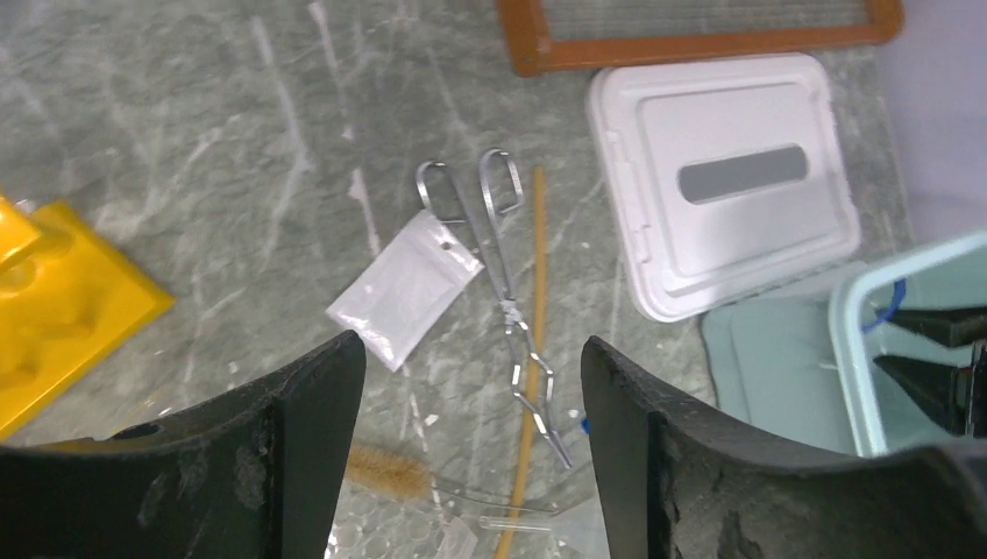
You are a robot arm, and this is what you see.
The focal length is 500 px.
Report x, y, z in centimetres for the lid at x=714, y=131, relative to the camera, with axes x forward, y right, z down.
(43.9, 19.5, -13.3)
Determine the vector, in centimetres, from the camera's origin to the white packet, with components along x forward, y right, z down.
(34.0, -5.4, 0.0)
